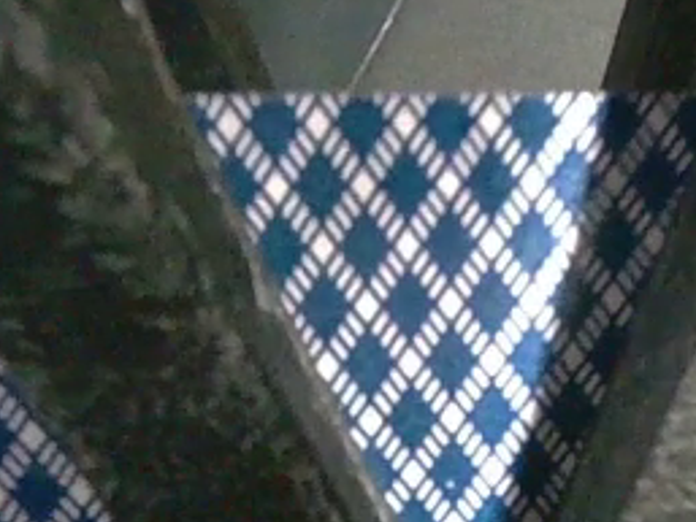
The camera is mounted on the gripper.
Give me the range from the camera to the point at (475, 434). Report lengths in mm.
57
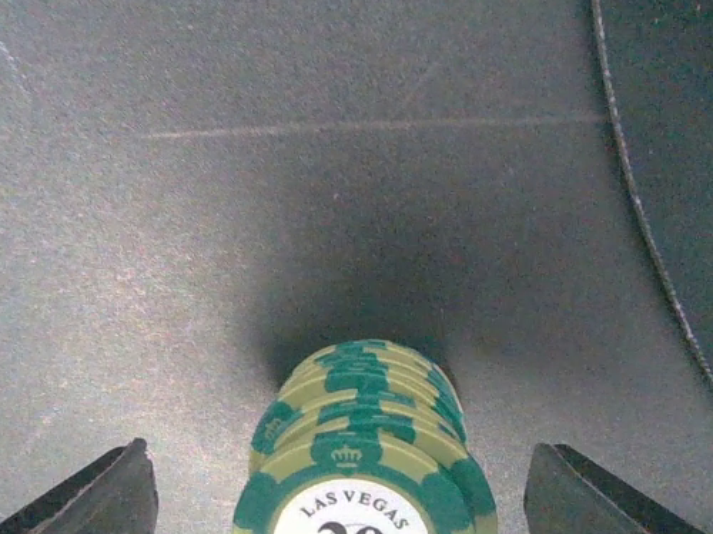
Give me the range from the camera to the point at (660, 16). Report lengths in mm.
106
